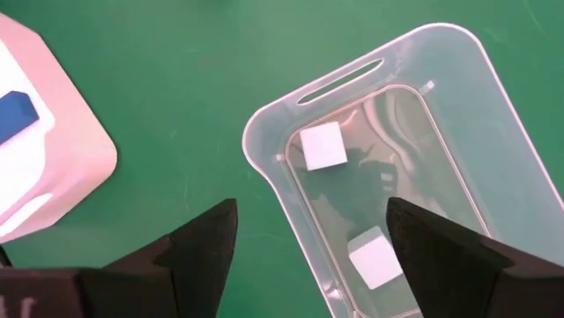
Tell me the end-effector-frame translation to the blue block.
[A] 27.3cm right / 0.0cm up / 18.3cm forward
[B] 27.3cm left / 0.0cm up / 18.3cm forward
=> [B] 27.3cm left / 0.0cm up / 18.3cm forward
